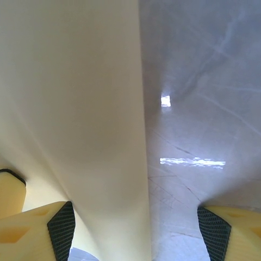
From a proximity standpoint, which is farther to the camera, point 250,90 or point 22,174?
point 22,174

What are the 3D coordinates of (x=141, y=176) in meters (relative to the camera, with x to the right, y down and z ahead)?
(0.004, 0.018, 0.082)

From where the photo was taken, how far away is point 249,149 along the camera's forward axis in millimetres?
61

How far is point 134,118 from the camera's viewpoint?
0.06 metres

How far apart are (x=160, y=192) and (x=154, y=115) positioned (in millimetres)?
39

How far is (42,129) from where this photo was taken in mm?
77

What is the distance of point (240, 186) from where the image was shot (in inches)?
2.83

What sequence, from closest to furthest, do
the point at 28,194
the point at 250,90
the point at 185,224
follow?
the point at 250,90 → the point at 185,224 → the point at 28,194

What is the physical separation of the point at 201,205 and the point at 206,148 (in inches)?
1.30

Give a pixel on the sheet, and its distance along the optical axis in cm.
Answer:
[73,98], 6.5 cm

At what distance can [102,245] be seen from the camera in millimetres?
140

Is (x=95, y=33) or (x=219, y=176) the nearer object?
(x=95, y=33)

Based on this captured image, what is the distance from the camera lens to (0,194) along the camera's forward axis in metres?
0.10

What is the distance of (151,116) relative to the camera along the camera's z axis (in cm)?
6.2

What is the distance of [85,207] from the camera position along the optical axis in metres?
0.11

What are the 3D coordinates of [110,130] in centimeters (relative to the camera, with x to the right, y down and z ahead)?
(-0.7, 0.0, 6.9)

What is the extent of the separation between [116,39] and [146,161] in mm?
42
